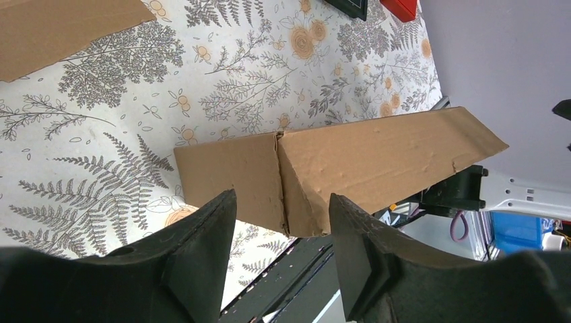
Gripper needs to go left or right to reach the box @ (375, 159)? The box @ (375, 159)? right.
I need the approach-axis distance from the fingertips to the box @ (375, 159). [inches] Approximately 1.7 in.
